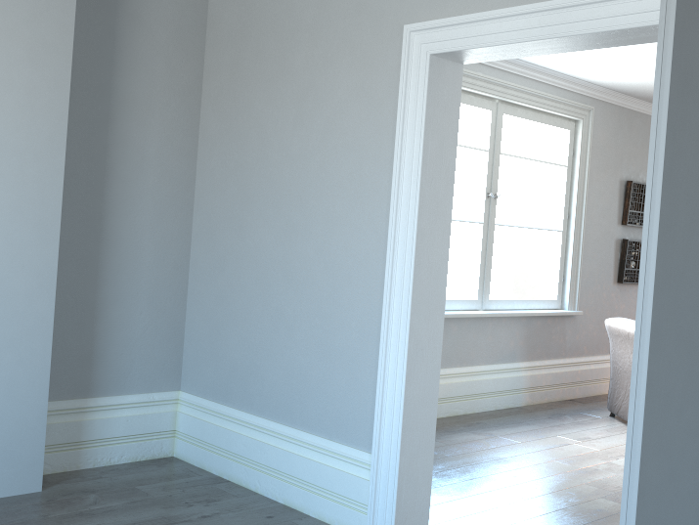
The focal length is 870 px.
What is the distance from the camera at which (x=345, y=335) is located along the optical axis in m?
3.92

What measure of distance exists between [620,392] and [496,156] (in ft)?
6.76

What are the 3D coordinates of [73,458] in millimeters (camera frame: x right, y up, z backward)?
(-1394, -988, -4373)

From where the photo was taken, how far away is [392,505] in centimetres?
367

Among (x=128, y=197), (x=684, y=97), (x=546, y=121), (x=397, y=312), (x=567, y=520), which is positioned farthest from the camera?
(x=546, y=121)

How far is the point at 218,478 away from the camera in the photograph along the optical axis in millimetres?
4445

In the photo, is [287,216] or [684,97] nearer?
[684,97]

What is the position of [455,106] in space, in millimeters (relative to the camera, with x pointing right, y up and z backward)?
(455, 675, -3734)

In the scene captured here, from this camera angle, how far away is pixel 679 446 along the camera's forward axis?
2252 millimetres

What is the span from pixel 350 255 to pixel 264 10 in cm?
143

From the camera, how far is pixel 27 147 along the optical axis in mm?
3835

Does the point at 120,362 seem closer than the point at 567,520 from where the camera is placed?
No

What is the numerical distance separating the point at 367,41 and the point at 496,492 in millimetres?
2418

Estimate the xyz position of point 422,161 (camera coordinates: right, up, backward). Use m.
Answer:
(0.31, 0.42, -3.61)

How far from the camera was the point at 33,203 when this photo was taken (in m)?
3.87

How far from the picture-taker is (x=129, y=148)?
177 inches

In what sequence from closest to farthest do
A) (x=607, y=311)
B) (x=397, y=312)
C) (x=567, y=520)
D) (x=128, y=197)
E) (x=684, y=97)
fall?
(x=684, y=97) < (x=397, y=312) < (x=567, y=520) < (x=128, y=197) < (x=607, y=311)

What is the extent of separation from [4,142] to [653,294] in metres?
2.85

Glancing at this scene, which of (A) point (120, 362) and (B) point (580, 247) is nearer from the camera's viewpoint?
(A) point (120, 362)

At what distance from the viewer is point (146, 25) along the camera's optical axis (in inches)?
178

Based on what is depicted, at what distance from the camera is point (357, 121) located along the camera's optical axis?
3.91 m

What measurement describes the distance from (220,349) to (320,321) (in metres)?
0.80

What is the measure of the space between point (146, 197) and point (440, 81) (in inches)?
70.6
